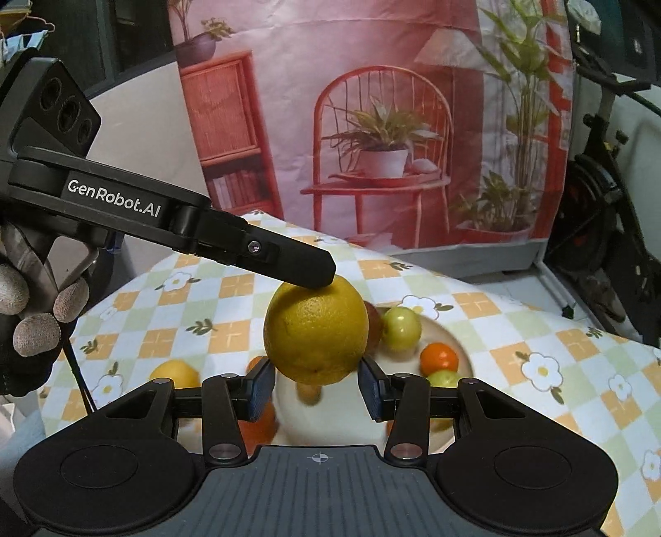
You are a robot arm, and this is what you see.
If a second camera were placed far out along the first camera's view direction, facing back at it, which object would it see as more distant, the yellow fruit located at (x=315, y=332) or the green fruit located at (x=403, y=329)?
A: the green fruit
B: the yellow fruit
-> B: the yellow fruit
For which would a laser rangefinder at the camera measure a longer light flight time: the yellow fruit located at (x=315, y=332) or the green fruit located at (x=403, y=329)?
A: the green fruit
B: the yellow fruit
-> A: the green fruit
